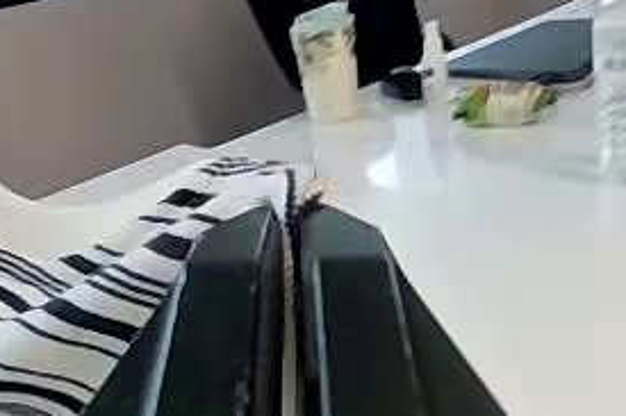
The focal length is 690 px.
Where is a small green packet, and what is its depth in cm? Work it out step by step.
Position in the image: (492, 105)
Edge pixels: (456, 104), (549, 104)
Apparent size = 549 - 456 = 93 px
Actual size ~ 10.9 cm
Distance = focal length * actual size / apparent size = 690 * 10.9 / 93 = 80.9 cm
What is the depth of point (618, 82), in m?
0.607
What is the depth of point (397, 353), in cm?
6.5
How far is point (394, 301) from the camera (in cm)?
7.1
